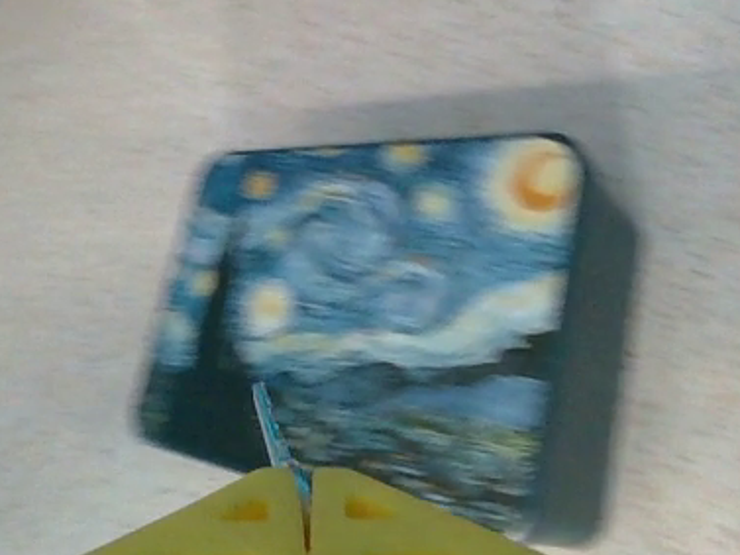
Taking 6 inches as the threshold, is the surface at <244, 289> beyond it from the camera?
yes
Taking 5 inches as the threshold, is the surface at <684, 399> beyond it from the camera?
yes
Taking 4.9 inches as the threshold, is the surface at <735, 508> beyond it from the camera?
yes
